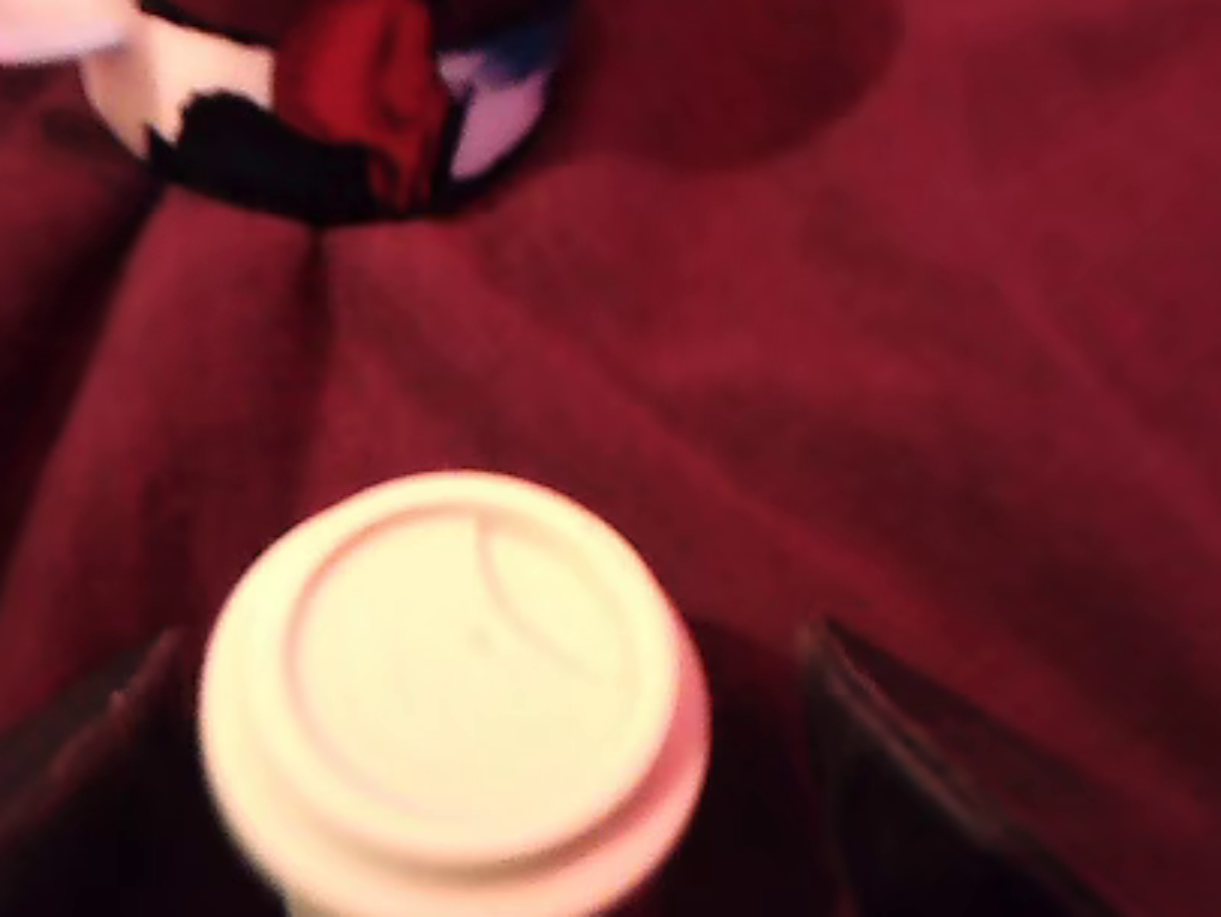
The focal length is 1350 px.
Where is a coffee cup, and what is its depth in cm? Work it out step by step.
Pixel: (455, 705)
Endpoints: (249, 860), (670, 602)
Size in pixels = √((670 − 249)² + (860 − 602)²) = 494 px
True size ≈ 3.4 cm
Distance from the camera = focal length × true size / size in pixels = 1350 × 3.4 / 494 = 9.3 cm
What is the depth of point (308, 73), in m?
0.17
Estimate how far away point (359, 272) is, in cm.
18.0
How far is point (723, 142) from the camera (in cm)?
20.8
